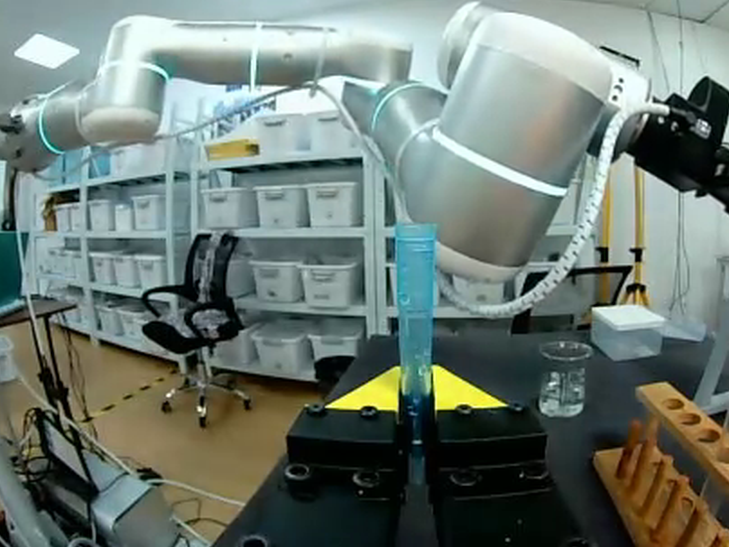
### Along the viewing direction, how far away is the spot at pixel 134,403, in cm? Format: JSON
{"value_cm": 186.4}

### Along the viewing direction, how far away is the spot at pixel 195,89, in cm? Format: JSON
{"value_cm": 273.3}

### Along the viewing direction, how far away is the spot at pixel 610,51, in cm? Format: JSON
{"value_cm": 129.8}

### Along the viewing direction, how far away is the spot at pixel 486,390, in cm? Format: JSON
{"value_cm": 50.7}

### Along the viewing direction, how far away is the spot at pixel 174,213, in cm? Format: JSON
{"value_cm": 239.3}

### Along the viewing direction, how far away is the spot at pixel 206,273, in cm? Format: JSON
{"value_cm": 200.1}

